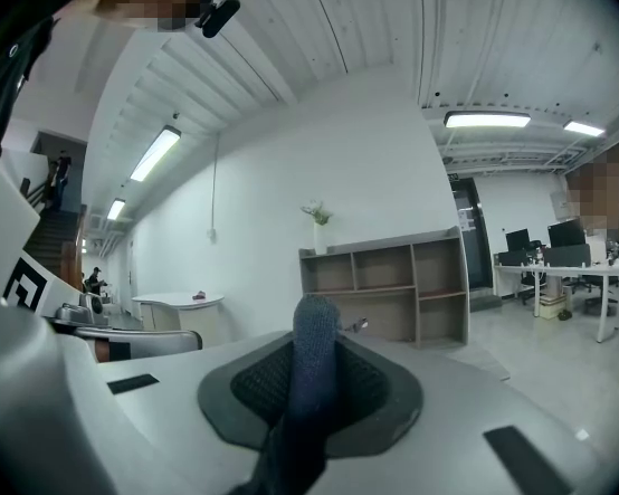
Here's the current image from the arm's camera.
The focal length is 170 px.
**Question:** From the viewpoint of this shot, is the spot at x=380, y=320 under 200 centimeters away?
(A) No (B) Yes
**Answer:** (B) Yes

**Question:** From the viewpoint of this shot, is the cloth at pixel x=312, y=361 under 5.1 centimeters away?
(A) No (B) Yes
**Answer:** (A) No

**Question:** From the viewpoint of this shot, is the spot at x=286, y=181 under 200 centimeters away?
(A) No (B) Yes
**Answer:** (B) Yes

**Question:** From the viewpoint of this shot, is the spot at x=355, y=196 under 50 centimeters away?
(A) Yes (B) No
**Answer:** (B) No

